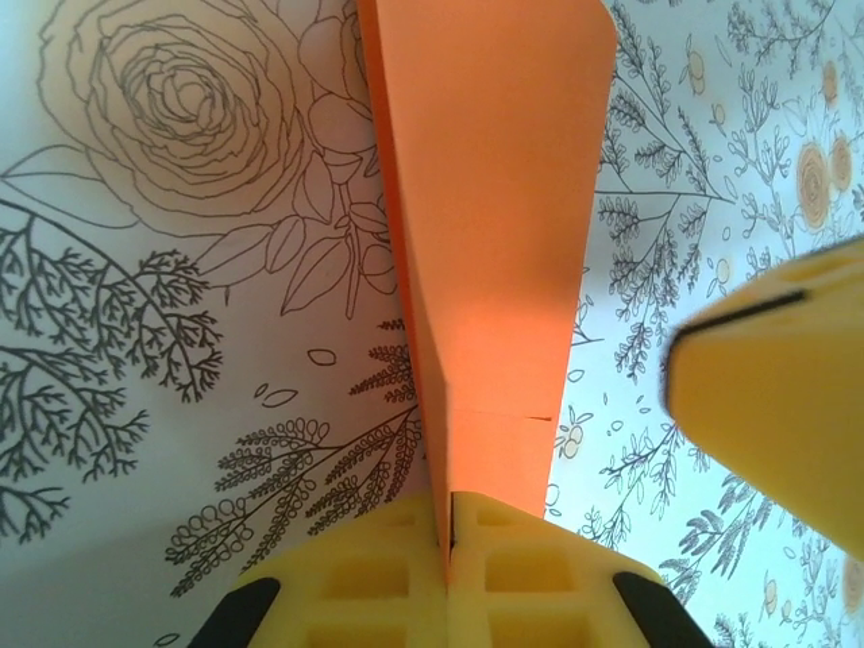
1. how to center the jaws on the thin bright orange paper sheet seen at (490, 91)? left or right, up or down, how much
(a) right: 1 cm; down: 7 cm
(b) right: 1 cm; up: 7 cm
(b)
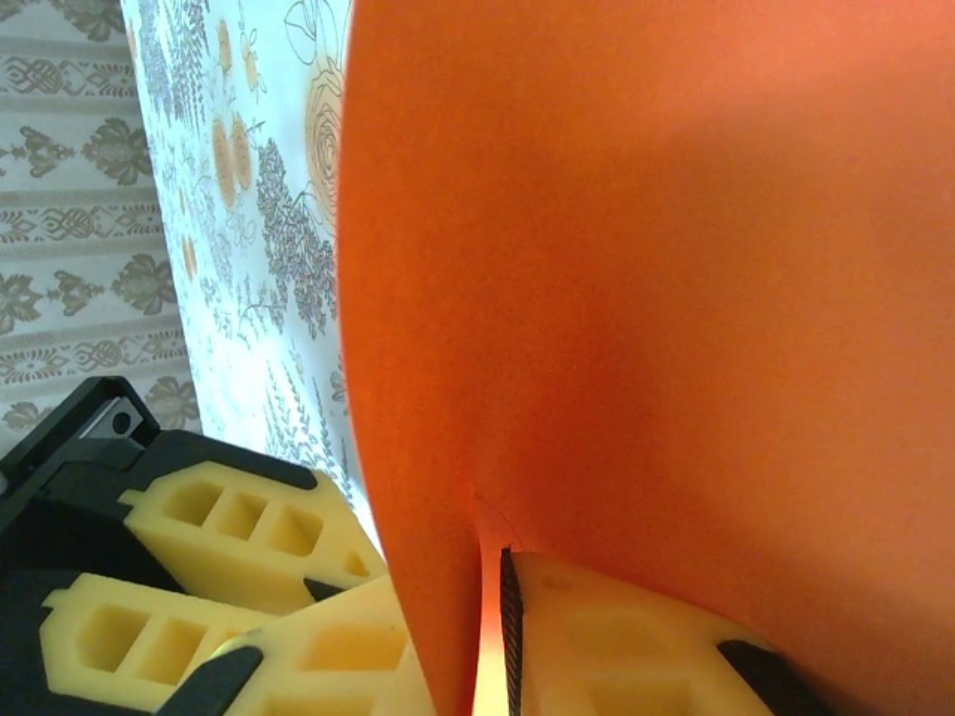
2. how to center the jaws on the orange sheet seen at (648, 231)? left or right, up or down, how much
(a) right: 2 cm; up: 6 cm
(b) right: 2 cm; down: 6 cm
(a)
